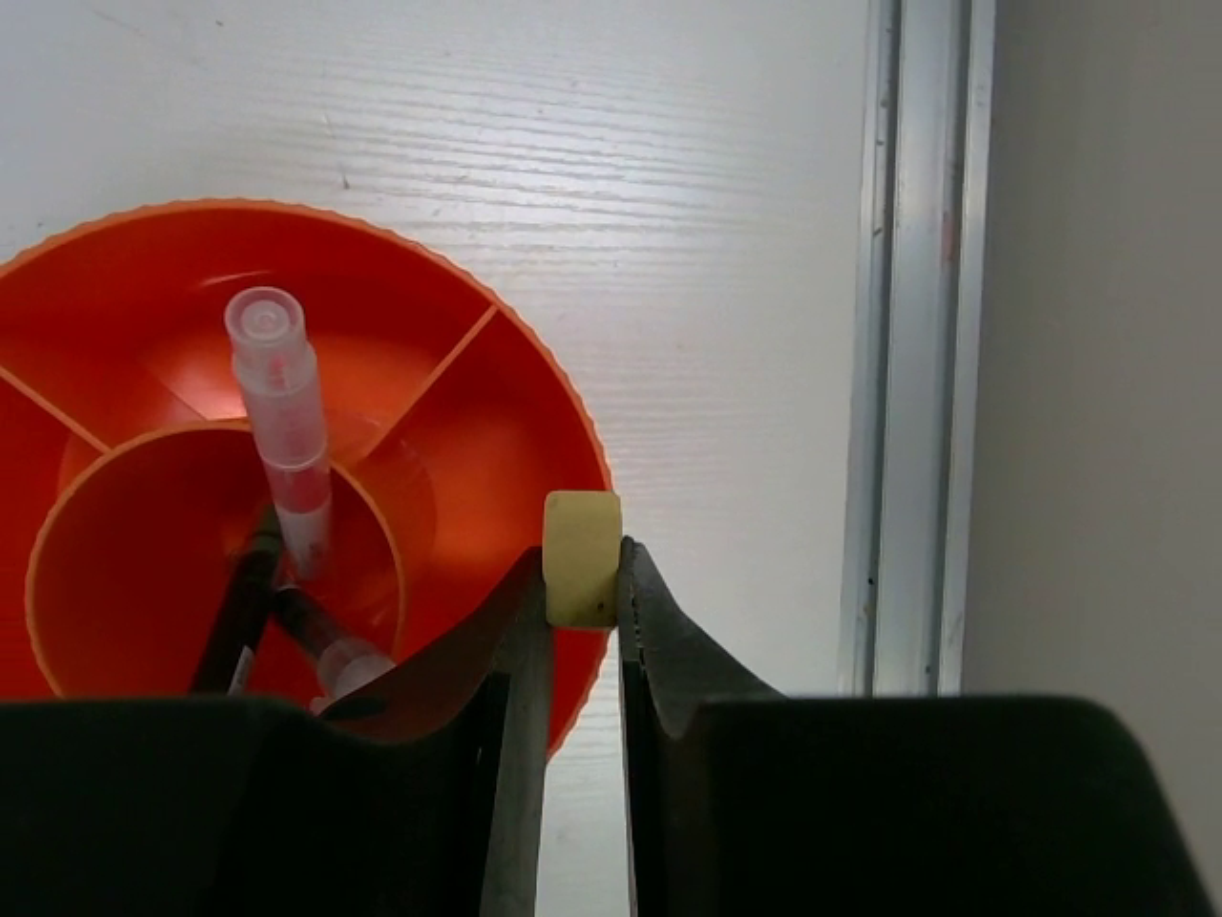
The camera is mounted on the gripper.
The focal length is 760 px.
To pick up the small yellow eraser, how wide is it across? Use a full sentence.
To grasp the small yellow eraser, the gripper must open about 1.3 cm.
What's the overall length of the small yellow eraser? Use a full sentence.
Along its longest axis, the small yellow eraser measures 2.3 cm.
